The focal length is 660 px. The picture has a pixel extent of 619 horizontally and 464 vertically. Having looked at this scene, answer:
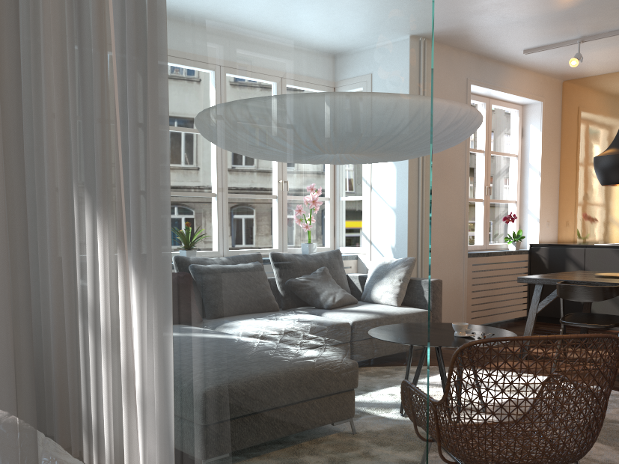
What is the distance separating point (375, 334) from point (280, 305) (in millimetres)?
400

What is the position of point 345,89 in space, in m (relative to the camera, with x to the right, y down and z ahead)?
(0.10, -0.39, 1.85)

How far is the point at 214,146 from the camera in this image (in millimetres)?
2313

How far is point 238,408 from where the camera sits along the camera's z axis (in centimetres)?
223

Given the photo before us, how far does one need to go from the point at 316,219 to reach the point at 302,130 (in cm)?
27

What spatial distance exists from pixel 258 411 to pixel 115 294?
3.85ft

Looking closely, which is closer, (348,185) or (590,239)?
(348,185)

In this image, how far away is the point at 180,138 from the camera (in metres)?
2.47

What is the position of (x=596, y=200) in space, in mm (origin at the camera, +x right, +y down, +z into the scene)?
(3300, -352, 7689)

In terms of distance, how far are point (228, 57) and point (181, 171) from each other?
468 mm

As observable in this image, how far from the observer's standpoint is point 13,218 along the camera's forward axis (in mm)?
943

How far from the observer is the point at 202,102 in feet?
7.74

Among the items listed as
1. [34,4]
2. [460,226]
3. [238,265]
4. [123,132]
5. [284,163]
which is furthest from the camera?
[460,226]

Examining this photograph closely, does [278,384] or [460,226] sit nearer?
[278,384]

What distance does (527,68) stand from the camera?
290 inches

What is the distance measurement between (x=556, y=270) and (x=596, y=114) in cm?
189

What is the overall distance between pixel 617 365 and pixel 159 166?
6.02 feet

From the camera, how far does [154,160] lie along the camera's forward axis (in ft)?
7.78

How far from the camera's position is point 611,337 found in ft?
7.70

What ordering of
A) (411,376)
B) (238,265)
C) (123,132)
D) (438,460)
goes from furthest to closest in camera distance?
(438,460), (123,132), (238,265), (411,376)

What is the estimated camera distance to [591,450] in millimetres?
3127

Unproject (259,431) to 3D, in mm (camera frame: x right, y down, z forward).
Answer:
(-167, 662, 2150)

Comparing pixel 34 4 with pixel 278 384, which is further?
pixel 278 384
